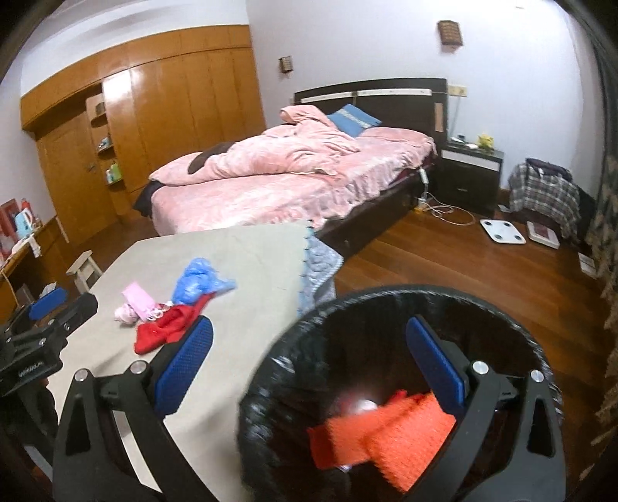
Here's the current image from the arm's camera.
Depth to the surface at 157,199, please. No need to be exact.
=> 1.3 m
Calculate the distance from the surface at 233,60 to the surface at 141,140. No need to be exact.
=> 1.8 m
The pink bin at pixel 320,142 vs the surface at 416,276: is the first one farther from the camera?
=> I can't answer that: there isn't a pink bin in the photo.
